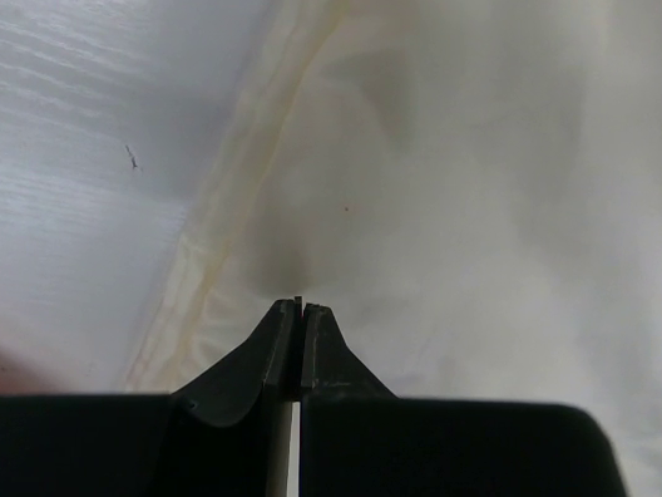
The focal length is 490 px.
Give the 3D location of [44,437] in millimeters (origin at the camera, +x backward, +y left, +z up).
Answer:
(-32, 19, -13)

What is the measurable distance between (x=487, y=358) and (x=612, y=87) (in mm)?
118

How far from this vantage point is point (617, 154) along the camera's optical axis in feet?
0.57

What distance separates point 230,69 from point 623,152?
0.451 feet

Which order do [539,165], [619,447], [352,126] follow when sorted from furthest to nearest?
1. [619,447]
2. [539,165]
3. [352,126]

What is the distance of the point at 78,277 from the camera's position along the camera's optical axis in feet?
0.53

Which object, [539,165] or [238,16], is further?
[539,165]

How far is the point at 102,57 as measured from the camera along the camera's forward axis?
0.13 m

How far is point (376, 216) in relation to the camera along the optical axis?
16.9cm

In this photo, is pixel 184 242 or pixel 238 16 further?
pixel 184 242

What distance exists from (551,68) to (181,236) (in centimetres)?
12.8

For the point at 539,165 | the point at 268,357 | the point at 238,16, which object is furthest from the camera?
the point at 539,165

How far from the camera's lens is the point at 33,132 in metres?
0.13

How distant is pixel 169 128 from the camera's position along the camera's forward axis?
14.0cm

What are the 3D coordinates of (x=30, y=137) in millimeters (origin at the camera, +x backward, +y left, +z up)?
(-134, 83, 31)

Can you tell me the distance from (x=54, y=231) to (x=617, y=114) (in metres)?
0.19

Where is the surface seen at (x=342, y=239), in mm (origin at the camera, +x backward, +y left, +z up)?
(-171, -4, 3)

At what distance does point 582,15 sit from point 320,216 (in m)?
0.10

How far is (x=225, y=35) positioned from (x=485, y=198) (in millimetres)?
101

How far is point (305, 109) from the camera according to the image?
0.475ft

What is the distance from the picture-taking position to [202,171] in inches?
5.86

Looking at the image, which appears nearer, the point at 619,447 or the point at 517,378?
the point at 517,378

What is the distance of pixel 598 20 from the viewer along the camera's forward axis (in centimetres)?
14.9
